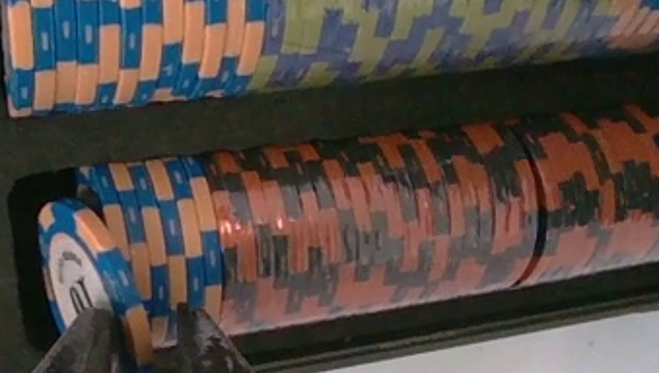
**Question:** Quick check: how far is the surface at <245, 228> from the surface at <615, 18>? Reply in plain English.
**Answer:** Straight-line distance, the surface at <245, 228> to the surface at <615, 18>: 8 centimeters.

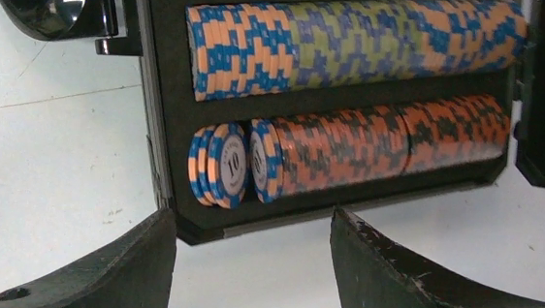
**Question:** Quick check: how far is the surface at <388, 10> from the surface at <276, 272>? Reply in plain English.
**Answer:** Straight-line distance, the surface at <388, 10> to the surface at <276, 272>: 17 centimeters.

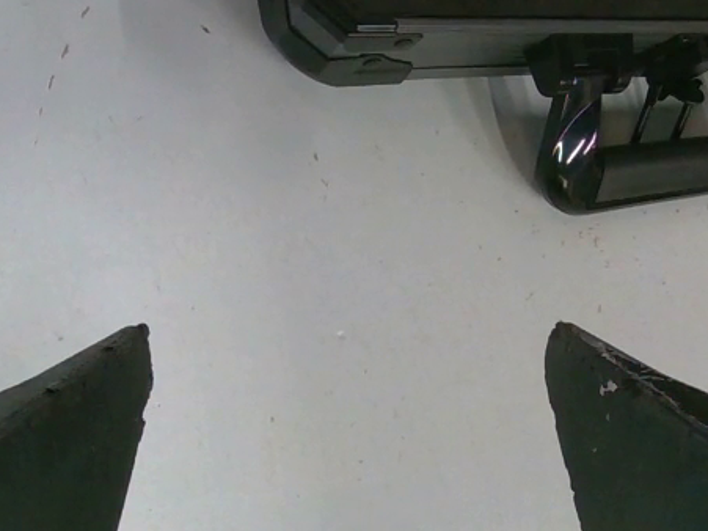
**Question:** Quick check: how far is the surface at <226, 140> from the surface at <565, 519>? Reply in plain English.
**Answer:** Straight-line distance, the surface at <226, 140> to the surface at <565, 519>: 19 centimeters.

